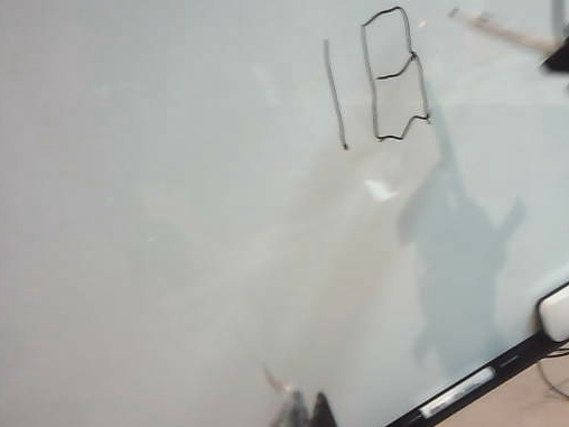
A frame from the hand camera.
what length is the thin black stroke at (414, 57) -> 132 mm.
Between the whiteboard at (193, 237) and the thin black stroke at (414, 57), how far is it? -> 293 mm.
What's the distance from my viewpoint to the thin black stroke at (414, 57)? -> 540 mm.
